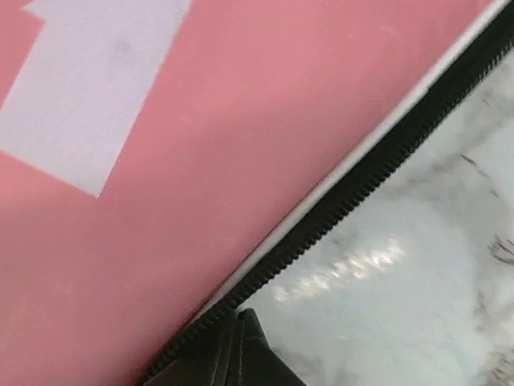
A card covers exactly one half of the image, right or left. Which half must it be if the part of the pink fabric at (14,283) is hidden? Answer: left
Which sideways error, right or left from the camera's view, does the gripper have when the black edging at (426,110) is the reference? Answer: left
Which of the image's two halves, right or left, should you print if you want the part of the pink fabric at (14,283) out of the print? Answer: right
